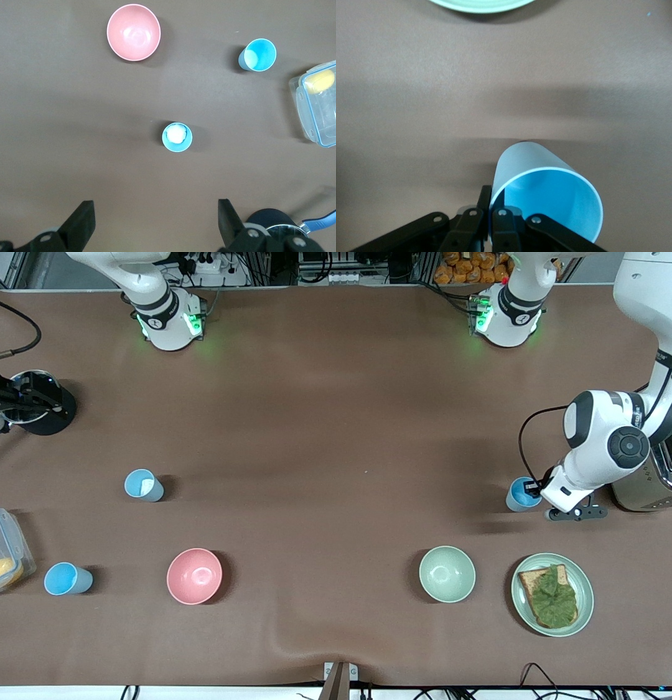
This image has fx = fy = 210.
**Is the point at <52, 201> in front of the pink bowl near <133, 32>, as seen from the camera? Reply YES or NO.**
NO

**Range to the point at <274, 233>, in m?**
0.588 m

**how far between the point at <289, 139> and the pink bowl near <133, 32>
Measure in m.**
0.533 m

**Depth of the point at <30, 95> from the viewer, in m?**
0.602 m

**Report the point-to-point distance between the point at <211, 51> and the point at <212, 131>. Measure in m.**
0.220 m

